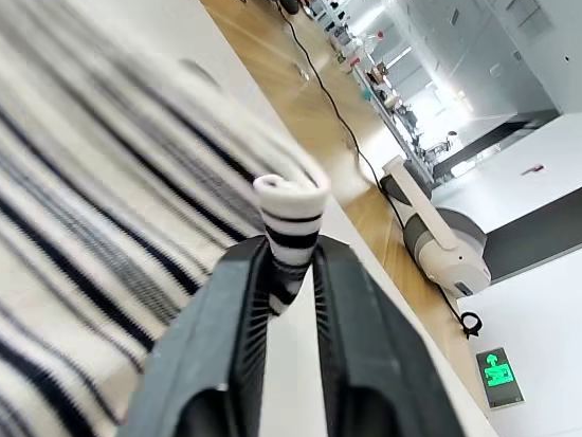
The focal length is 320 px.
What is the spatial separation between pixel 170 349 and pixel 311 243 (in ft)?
0.13

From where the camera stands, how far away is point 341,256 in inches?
3.03

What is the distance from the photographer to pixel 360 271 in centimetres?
7.2

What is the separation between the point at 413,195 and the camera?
0.55 metres

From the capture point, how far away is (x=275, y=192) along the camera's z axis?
7.4 centimetres

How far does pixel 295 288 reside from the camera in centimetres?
9.3

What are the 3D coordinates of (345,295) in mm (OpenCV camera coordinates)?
(11, 16, 65)

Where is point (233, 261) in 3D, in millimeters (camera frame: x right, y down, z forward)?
(-14, 10, 76)

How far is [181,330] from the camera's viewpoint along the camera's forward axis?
2.38 inches

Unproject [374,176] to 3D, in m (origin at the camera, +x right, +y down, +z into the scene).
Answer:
(0.169, -0.086, 0.651)

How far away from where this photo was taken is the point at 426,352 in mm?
59

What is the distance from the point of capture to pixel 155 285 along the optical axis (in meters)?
0.11

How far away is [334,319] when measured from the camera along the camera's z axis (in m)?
0.06
